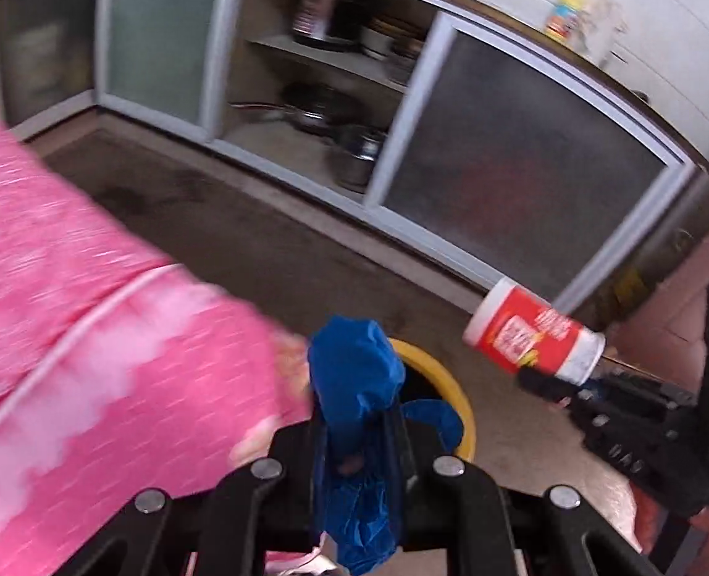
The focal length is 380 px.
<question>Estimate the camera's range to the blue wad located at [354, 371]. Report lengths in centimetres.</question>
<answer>Around 11.1 centimetres</answer>
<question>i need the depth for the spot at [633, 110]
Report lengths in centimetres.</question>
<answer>Around 53.3 centimetres</answer>
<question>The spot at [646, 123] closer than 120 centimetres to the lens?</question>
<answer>Yes</answer>
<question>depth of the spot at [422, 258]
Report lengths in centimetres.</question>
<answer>Around 101.9 centimetres</answer>
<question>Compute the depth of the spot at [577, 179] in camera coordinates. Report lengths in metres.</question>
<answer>Around 0.706 metres</answer>
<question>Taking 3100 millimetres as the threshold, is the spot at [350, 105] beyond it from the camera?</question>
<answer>No</answer>
